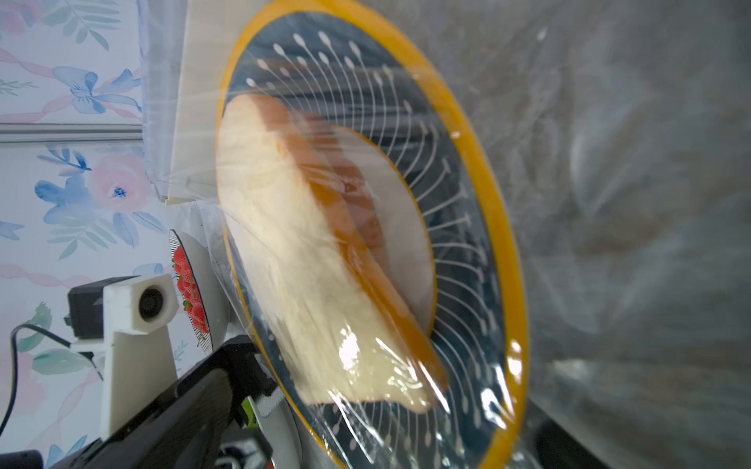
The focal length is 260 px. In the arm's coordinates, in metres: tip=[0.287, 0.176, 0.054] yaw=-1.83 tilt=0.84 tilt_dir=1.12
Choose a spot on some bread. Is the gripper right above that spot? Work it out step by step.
Bread: at (358, 354)
Spot straight below the gripper: (387, 363)
Error right in the picture ≈ -0.014 m
Error up in the picture ≈ -0.004 m
Picture right, in the arm's axes = (cos(yaw), sin(yaw)) = (cos(-1.83), sin(-1.83)) = (-0.256, -0.967)
Picture up, in the arm's axes = (-sin(yaw), cos(yaw)) = (0.967, -0.256)
Move = error right * picture right + error up * picture up = -0.014 * (-0.256, -0.967) + (-0.004) * (0.967, -0.256) = (0.000, 0.015) m
Goal = tip + move = (0.287, 0.176) + (0.000, 0.015) = (0.287, 0.191) m
Distance to move = sqrt(0.000^2 + 0.015^2) = 0.015 m
Lined up (within 0.02 m)? 0.015 < 0.02, so yes
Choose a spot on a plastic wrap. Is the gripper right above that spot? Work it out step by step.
Plastic wrap: at (603, 96)
Spot straight below the gripper: (387, 363)
Error right in the picture ≈ 0.042 m
Error up in the picture ≈ 0.089 m
Picture right, in the arm's axes = (cos(yaw), sin(yaw)) = (cos(-1.83), sin(-1.83)) = (-0.256, -0.967)
Picture up, in the arm's axes = (-sin(yaw), cos(yaw)) = (0.967, -0.256)
Move = error right * picture right + error up * picture up = 0.042 * (-0.256, -0.967) + 0.089 * (0.967, -0.256) = (0.075, -0.063) m
Goal = tip + move = (0.287, 0.176) + (0.075, -0.063) = (0.362, 0.113) m
Distance to move = sqrt(0.075^2 + (-0.063)^2) = 0.098 m
Lined up (within 0.02 m)? 0.098 >= 0.02, so no
